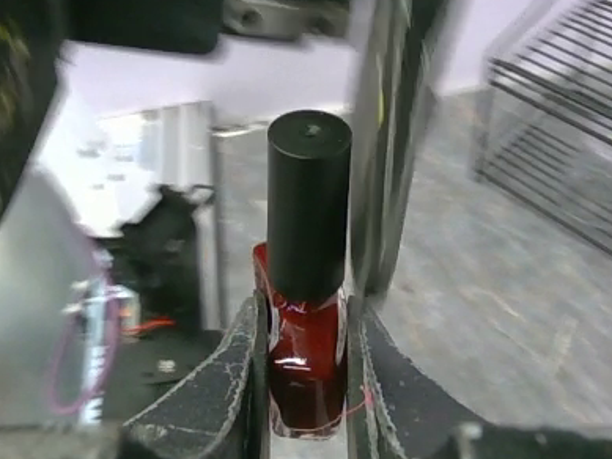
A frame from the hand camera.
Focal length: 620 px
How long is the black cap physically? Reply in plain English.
That's around 37 millimetres.
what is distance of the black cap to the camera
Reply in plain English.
Estimated at 103 millimetres.
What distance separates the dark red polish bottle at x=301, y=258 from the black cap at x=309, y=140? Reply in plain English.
They're about 23 millimetres apart.
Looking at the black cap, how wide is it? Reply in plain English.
Maybe 14 millimetres.
